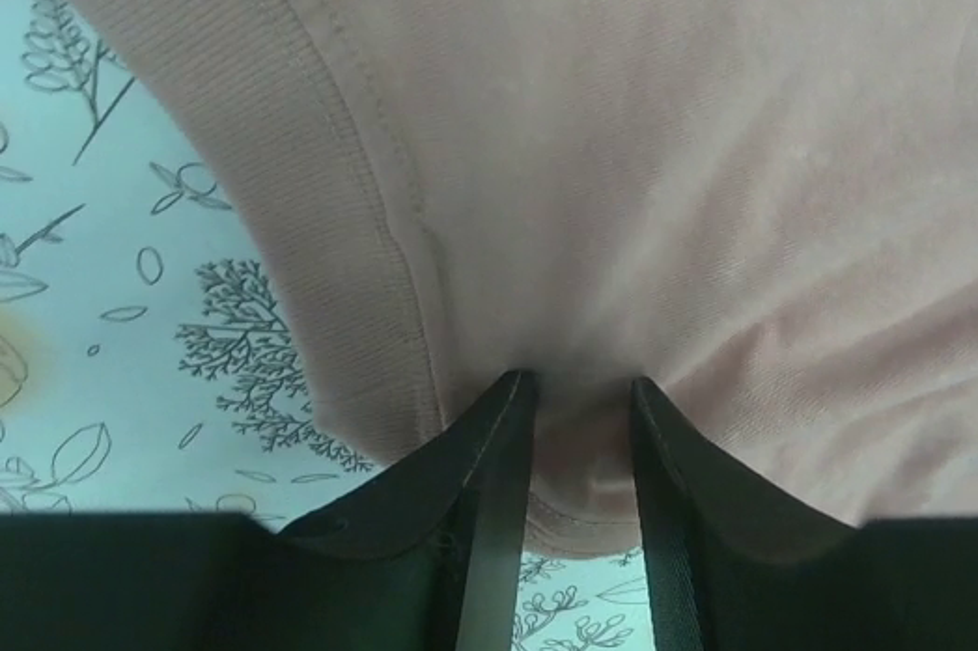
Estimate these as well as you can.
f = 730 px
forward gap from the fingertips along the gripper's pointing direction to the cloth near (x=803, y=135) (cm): 2.4
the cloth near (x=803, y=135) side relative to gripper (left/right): right
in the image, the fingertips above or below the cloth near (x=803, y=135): below
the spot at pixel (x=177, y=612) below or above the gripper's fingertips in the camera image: below
